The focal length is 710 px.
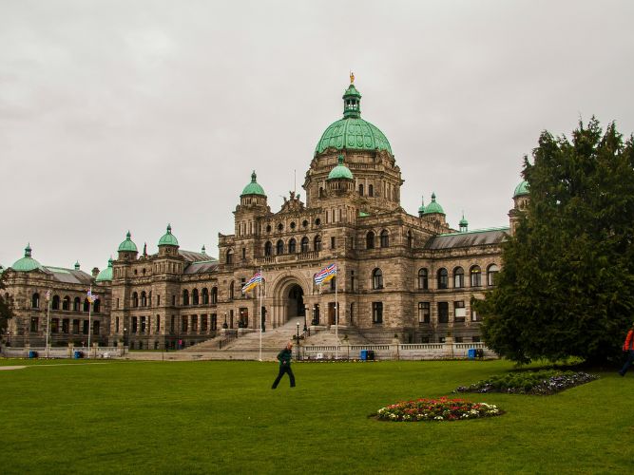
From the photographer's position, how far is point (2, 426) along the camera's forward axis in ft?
59.3

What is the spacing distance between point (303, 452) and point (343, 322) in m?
60.4

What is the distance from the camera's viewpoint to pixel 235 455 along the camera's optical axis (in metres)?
14.0

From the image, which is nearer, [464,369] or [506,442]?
[506,442]

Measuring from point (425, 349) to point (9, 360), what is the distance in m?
39.9

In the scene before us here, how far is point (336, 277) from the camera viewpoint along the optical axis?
68.2m

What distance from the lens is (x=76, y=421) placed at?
18842 mm

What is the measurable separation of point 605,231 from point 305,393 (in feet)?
57.4

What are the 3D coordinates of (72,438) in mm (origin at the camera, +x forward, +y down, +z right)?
(16181, 4551, -5526)

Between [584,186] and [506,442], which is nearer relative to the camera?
[506,442]

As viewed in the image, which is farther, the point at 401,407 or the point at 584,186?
the point at 584,186

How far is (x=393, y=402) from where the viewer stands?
2192 centimetres

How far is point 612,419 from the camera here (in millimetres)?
17456

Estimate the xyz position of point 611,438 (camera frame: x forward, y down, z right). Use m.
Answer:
(15.06, 4.31, 6.32)

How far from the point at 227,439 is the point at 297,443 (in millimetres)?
1689

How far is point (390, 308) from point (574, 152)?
41.9 meters

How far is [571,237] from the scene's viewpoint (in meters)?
33.3

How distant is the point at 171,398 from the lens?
24.6 m

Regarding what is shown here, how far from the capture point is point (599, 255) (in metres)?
32.3

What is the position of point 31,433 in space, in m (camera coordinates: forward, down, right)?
(16.85, 4.62, -6.71)

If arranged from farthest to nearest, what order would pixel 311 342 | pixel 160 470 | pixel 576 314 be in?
pixel 311 342 → pixel 576 314 → pixel 160 470

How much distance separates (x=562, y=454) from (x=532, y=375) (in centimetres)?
1195

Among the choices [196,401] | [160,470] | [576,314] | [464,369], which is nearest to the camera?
[160,470]
